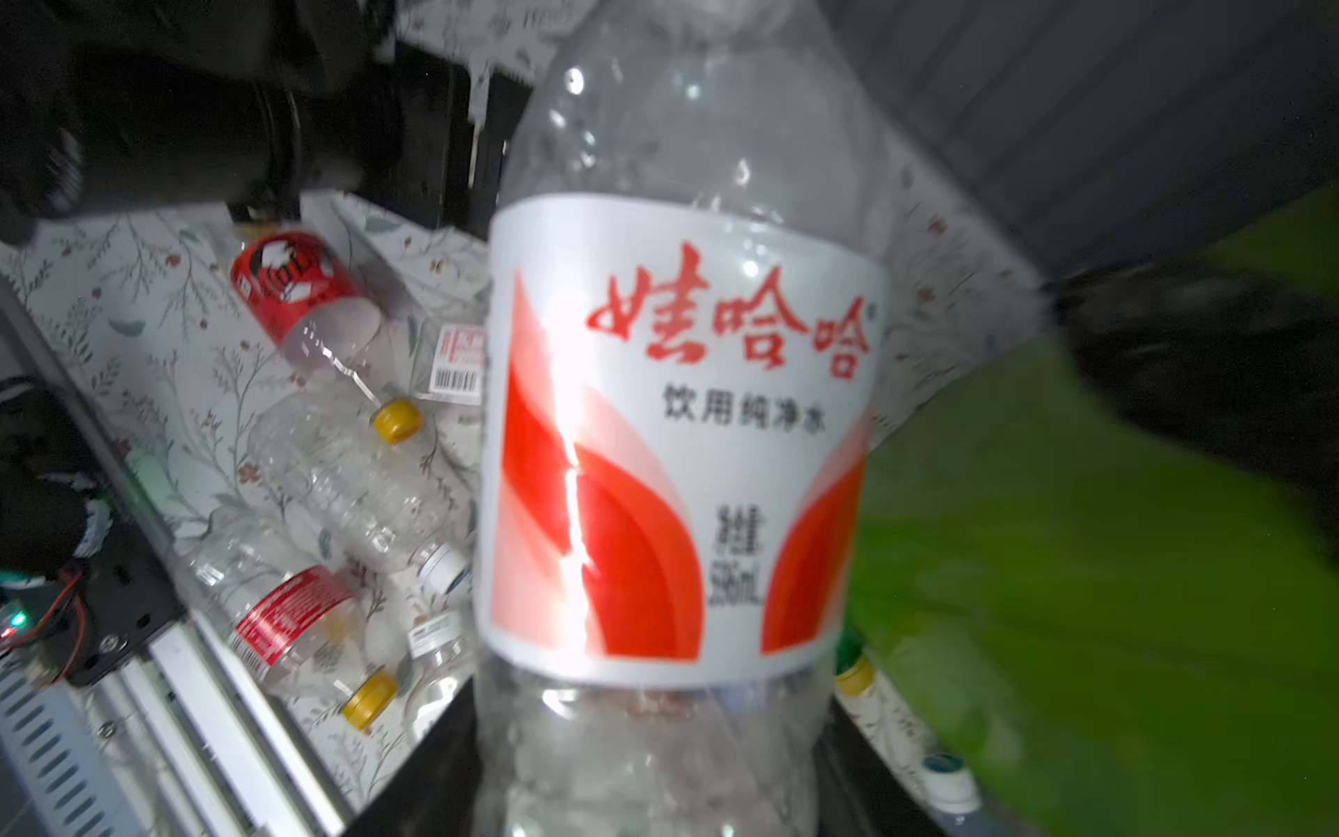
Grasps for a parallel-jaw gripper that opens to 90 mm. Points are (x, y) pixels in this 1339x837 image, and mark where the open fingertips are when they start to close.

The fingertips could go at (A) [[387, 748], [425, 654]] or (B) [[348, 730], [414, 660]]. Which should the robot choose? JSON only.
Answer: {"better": "B", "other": "slips"}

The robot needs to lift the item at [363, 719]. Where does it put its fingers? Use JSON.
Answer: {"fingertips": [[360, 670], [402, 716]]}

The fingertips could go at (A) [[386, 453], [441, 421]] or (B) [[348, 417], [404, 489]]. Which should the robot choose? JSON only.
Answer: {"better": "A", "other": "slips"}

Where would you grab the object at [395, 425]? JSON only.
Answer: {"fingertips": [[383, 390], [428, 471]]}

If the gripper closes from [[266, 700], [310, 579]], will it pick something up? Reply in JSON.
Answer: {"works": false, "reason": "finger_hits_object"}

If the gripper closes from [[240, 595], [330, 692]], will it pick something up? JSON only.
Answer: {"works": true}

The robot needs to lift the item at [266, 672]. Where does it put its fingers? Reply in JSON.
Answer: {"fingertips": [[267, 586], [327, 673]]}

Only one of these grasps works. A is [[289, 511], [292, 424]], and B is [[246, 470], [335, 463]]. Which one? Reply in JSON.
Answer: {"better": "B", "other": "slips"}

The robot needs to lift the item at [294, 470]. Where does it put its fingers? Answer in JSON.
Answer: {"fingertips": [[240, 453], [342, 436]]}

